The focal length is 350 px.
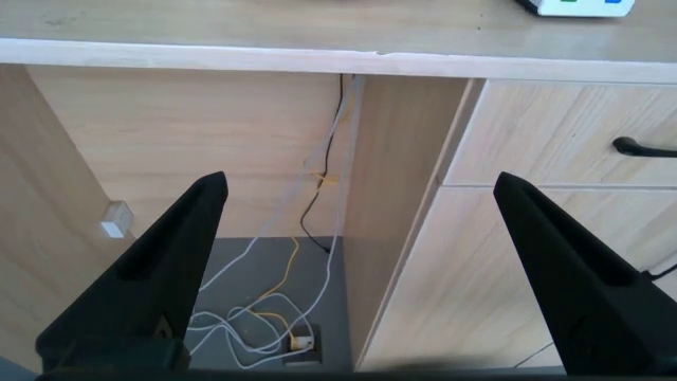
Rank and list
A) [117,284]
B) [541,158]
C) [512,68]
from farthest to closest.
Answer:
[541,158]
[512,68]
[117,284]

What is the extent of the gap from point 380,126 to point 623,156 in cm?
35.6

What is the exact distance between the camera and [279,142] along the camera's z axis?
0.91 metres

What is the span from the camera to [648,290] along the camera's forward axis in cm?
8.0

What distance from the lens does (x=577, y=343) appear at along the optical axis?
0.09m

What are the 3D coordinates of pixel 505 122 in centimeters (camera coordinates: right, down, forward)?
(16.5, -7.7, 33.3)

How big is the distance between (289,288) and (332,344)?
218mm

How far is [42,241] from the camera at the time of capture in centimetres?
80.2

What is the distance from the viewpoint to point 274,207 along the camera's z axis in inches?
43.65

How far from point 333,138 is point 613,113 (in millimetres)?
627

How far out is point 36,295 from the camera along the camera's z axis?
799mm

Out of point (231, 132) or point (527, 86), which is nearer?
point (527, 86)

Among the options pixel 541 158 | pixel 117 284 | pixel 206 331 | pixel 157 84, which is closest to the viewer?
pixel 117 284

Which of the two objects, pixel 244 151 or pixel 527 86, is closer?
pixel 527 86

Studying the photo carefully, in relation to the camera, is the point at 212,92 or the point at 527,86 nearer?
the point at 527,86

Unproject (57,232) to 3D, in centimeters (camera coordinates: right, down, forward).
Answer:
(-66.3, 7.0, 84.3)

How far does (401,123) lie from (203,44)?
1.026 ft

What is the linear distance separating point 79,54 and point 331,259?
39.18 inches

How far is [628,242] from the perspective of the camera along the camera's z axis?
537 millimetres

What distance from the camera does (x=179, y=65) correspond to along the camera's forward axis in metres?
0.27

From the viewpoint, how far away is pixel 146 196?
1.05 metres

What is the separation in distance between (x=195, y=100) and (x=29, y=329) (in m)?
0.63

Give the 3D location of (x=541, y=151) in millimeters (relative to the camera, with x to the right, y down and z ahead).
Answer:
(224, -55, 373)
